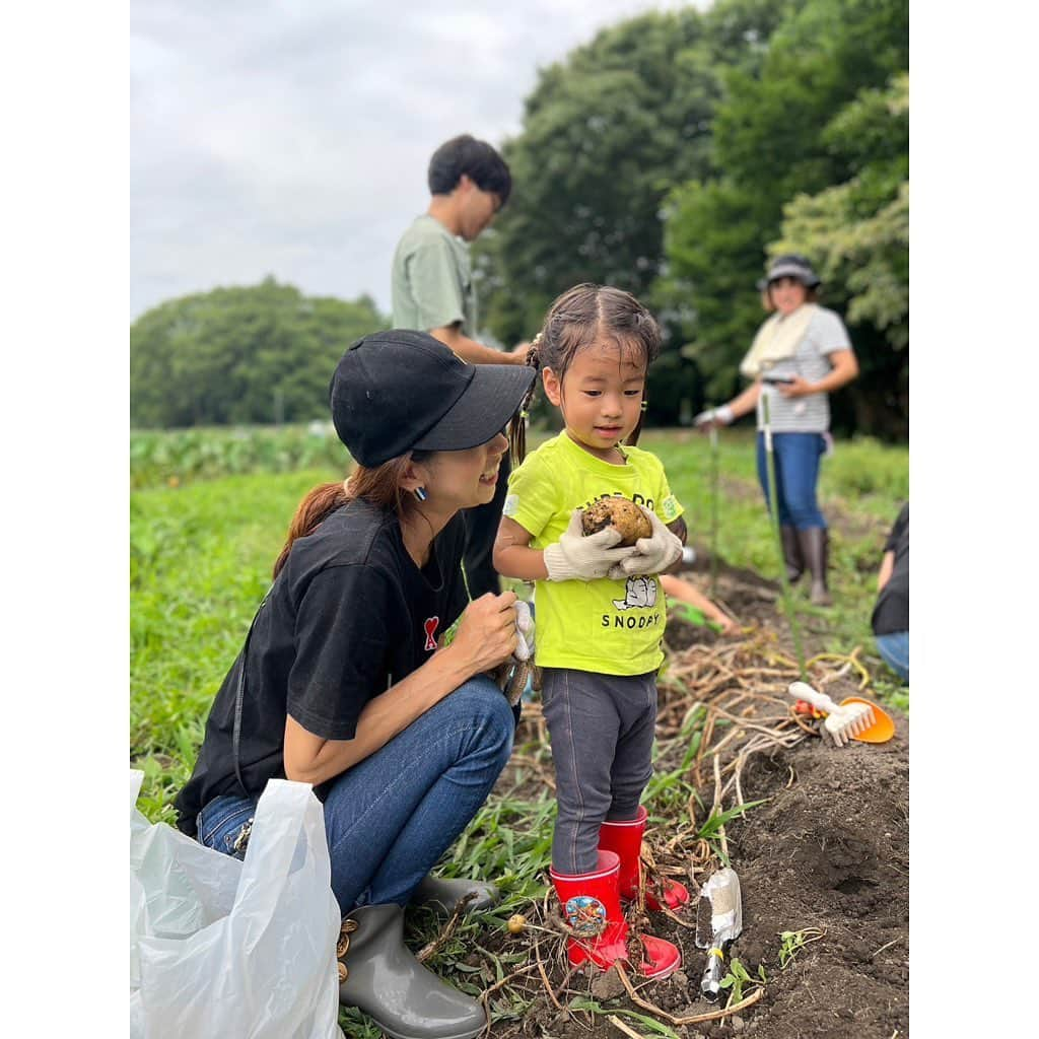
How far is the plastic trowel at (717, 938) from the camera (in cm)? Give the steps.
Opposite edges: (724, 867), (714, 997)
True size ~ 24.5 cm
Size in the image = sqrt((724 - 714)**2 + (997 - 867)**2) = 130 px
Focal length ~ 980 px
Distance from the camera = focal length * true size / size in the image = 980 * 24.5 / 130 = 184.7 cm
